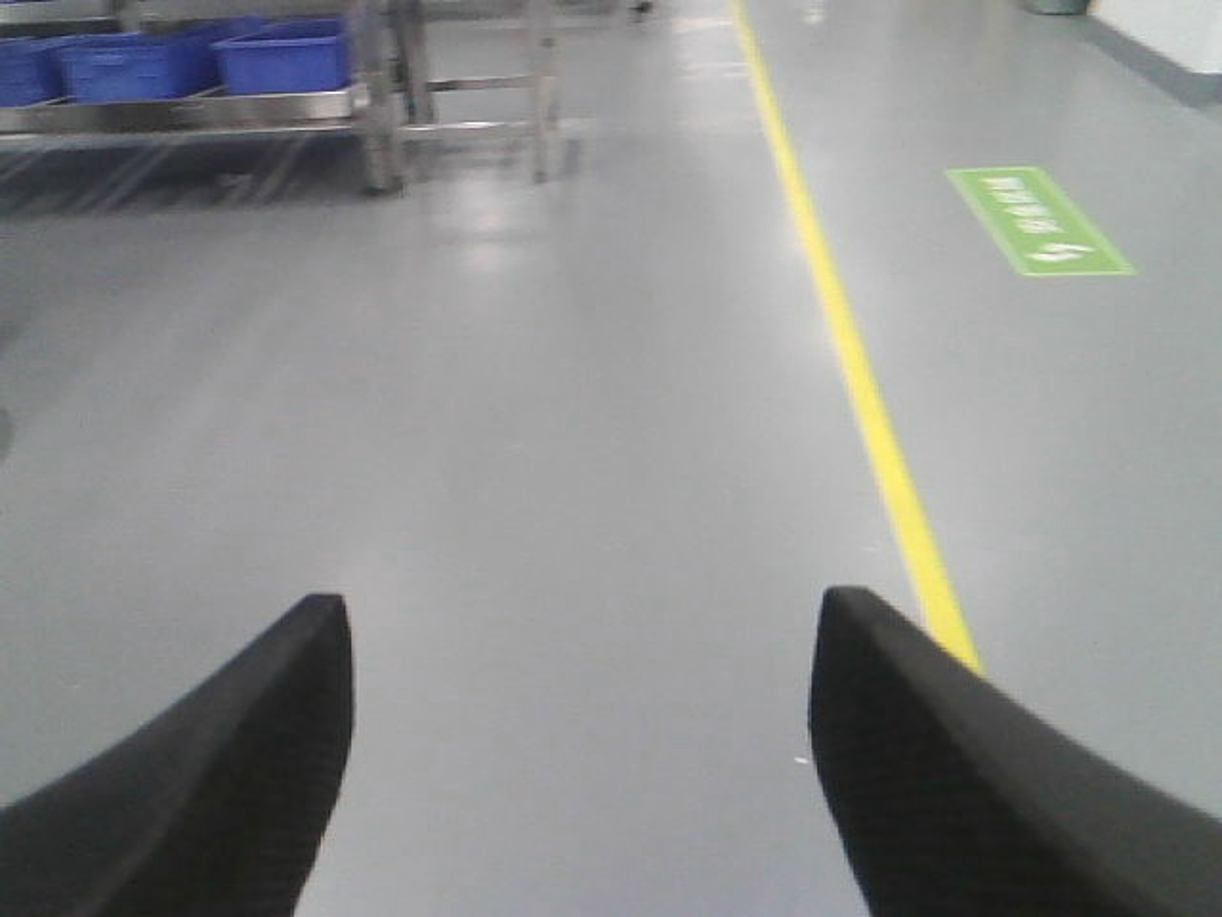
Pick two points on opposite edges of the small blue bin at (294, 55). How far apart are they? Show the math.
True size ≈ 35.9 cm
Endpoints: (221, 59), (346, 53)
Size in pixels = √((346 - 221)² + (59 - 53)²) = 125 px
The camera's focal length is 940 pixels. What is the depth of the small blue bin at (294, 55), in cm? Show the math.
Distance from the camera = focal length × true size / size in pixels = 940 × 35.9 / 125 = 270.0 cm
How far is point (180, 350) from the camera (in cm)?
227.0
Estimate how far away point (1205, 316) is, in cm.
215.0
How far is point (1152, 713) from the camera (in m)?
1.281
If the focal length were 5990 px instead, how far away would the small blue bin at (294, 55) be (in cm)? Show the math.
Distance from the camera = focal length × true size / size in pixels = 5990 × 35.9 / 125 = 1720.3 cm
